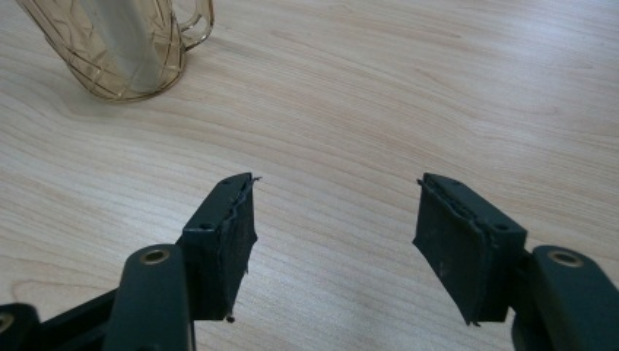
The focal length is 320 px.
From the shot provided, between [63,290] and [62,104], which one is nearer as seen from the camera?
[63,290]

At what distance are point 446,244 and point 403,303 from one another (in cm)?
6.7

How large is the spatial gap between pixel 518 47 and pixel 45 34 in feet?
1.05

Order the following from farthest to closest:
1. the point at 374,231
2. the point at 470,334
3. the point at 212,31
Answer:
the point at 212,31, the point at 374,231, the point at 470,334

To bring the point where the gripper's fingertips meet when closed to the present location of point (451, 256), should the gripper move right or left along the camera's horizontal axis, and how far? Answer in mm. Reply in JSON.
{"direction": "right", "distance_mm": 29}

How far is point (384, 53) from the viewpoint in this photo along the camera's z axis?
0.24 metres

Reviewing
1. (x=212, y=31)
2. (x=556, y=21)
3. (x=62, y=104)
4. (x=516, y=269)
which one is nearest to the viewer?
(x=516, y=269)

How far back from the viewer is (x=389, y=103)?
0.691 feet

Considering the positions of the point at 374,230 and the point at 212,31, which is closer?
the point at 374,230

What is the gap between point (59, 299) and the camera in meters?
0.14

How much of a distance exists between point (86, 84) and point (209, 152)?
0.302 feet

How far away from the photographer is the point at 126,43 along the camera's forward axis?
0.583 ft

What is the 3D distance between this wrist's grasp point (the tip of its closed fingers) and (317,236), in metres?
0.05

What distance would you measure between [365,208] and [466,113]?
0.334 feet

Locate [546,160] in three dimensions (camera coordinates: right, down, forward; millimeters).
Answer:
(141, -9, 187)

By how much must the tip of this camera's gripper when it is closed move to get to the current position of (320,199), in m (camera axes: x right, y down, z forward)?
(-0.003, 0.006, 0.057)

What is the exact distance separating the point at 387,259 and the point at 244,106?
12.9cm

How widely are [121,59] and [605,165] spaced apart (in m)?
0.29

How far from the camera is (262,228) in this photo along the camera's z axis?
0.521 ft

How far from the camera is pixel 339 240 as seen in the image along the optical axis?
15.7 cm

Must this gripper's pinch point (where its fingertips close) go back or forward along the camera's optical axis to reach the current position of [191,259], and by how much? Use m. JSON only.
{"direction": "back", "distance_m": 0.041}

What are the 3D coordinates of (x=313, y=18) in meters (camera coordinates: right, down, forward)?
(0.004, -0.131, 0.265)

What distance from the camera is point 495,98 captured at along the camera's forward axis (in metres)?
0.22

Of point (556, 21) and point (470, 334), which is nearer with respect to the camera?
point (470, 334)

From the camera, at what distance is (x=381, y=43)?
0.814 ft

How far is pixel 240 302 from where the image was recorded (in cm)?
13.9

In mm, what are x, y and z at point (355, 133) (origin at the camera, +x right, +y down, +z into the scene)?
(29, -25, 195)
